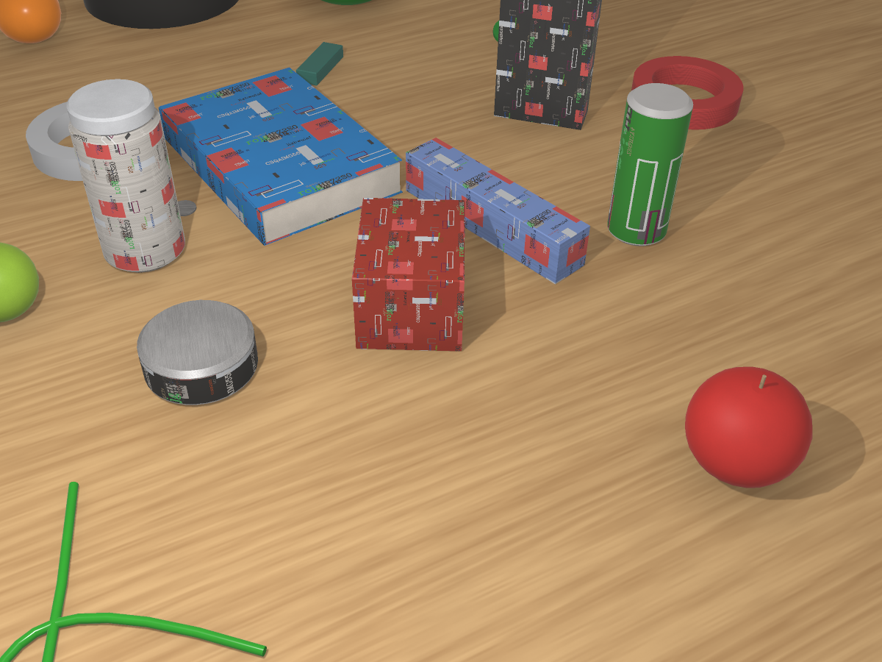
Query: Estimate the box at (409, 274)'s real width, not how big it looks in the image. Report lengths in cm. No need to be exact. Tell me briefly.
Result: The box at (409, 274) is roughly 8 centimetres across.
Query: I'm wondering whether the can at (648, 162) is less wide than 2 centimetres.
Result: No
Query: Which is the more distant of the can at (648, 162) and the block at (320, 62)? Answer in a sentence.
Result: As for the can at (648, 162) and the block at (320, 62), the farther away is the block.
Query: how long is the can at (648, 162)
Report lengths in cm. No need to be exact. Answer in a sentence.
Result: Measured end to end, the can at (648, 162) is approximately 14 centimetres.
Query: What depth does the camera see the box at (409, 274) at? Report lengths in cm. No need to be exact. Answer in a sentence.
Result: The picture puts the box at (409, 274) at a depth of 72 centimetres.
